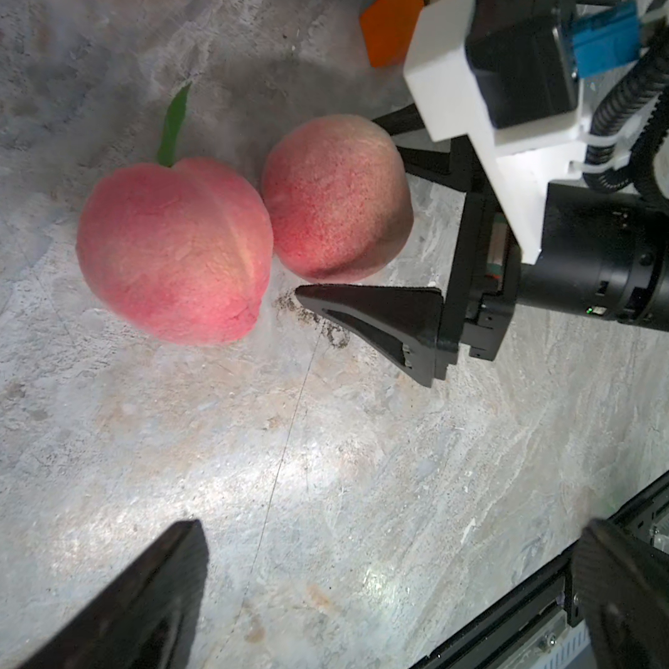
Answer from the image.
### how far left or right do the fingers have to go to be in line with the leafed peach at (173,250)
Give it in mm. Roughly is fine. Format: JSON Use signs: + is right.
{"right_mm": -82}

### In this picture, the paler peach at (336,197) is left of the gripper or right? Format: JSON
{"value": "left"}

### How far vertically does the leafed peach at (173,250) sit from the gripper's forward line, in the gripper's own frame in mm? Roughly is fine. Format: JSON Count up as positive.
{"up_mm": 31}

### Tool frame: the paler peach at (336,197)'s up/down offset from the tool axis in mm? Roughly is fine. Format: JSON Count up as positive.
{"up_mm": 39}

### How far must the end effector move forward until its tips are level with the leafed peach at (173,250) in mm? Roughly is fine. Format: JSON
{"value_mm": 90}

